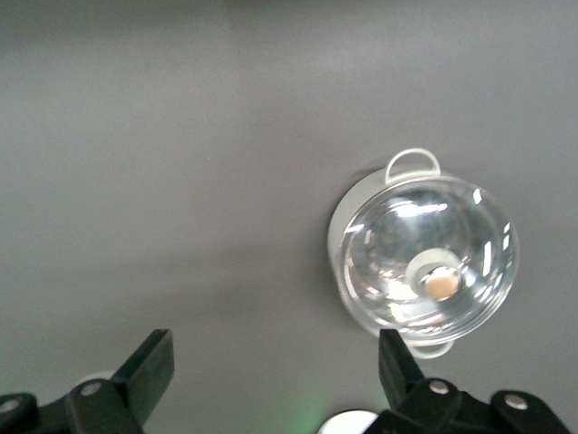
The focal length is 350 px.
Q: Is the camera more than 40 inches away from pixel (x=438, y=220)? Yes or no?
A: no
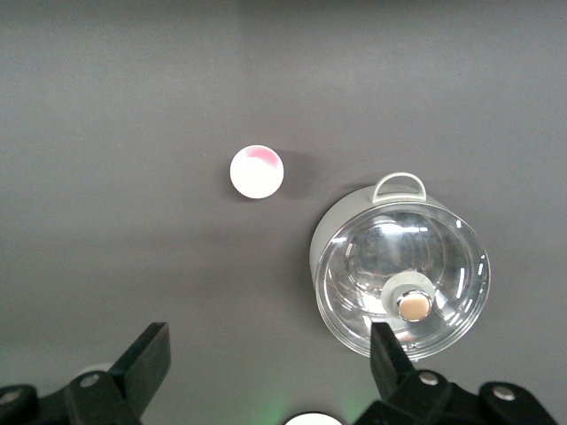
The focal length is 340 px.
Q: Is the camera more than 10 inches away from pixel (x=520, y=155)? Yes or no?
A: yes
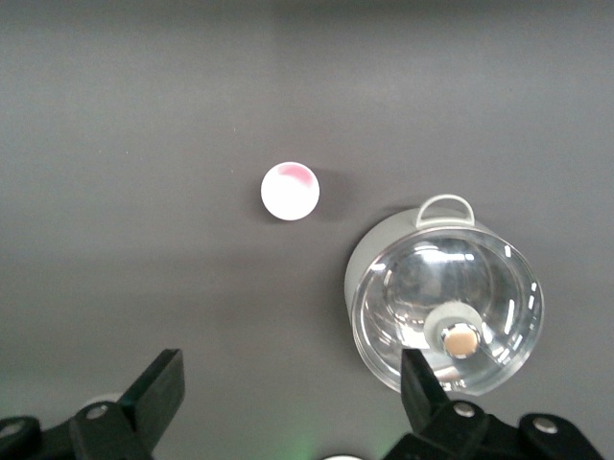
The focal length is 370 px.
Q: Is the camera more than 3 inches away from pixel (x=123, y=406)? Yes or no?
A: yes
